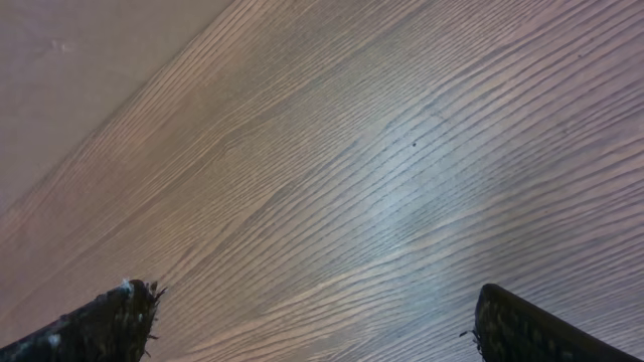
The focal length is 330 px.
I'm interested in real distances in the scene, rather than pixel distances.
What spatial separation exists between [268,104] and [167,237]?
237mm

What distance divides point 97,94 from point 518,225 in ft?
1.827

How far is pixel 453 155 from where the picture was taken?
0.323m

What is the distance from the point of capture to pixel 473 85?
31.9cm

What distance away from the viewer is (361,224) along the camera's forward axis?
0.355 meters

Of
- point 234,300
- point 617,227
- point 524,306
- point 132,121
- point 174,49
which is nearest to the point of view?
point 524,306

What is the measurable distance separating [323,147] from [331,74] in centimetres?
8.4

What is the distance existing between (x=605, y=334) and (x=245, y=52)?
1.547 feet

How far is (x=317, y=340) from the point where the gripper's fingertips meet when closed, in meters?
0.311

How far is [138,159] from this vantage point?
1.594 feet

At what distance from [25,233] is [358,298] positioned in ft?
2.034

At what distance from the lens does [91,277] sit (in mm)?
515

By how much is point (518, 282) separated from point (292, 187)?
0.248 m

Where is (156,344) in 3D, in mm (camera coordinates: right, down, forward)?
(-230, 233, 458)

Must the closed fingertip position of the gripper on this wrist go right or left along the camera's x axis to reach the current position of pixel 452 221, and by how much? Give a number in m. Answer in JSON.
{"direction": "right", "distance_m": 0.131}

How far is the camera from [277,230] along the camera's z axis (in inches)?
15.47

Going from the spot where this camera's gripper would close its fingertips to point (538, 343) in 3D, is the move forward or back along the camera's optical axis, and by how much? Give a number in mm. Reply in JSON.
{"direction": "back", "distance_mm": 24}

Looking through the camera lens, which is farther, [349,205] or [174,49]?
[174,49]

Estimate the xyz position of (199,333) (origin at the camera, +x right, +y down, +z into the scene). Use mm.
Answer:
(-158, 204, 430)

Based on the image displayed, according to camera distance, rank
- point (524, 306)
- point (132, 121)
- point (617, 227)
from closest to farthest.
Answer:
1. point (524, 306)
2. point (617, 227)
3. point (132, 121)

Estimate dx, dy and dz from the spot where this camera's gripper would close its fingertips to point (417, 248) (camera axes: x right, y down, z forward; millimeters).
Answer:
(100, 36, 237)

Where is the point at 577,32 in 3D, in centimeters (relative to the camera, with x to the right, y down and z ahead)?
(23.0, -13.1, 28.8)

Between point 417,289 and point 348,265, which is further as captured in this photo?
point 348,265

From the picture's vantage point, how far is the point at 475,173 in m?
0.315

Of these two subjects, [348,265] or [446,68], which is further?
[348,265]

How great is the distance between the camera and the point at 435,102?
331 mm

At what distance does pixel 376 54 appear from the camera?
356mm
